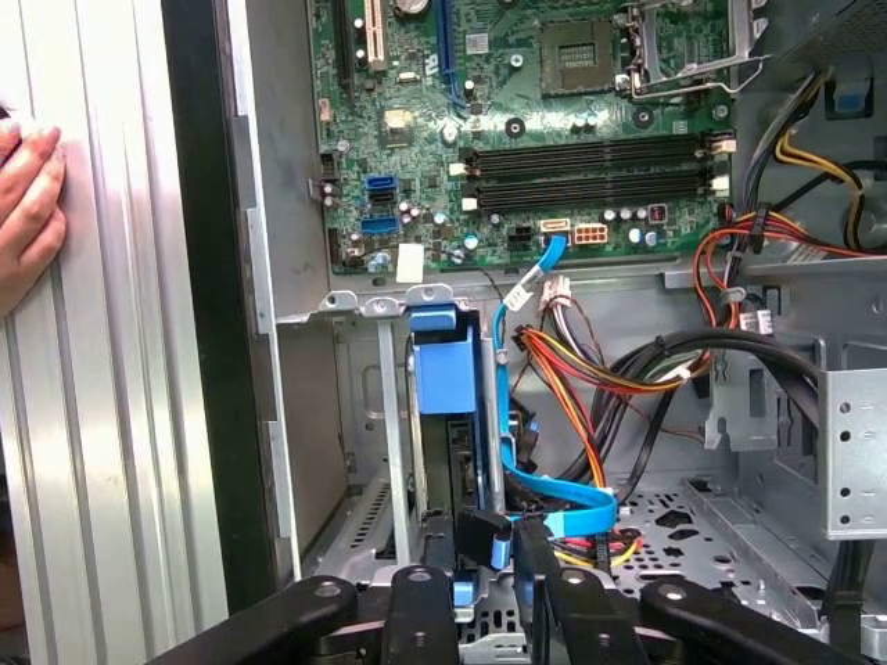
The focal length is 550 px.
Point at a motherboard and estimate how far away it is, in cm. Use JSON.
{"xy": [488, 128], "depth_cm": 33.5}
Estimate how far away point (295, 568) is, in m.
0.209
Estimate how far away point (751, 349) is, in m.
0.259
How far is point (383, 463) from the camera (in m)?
0.375
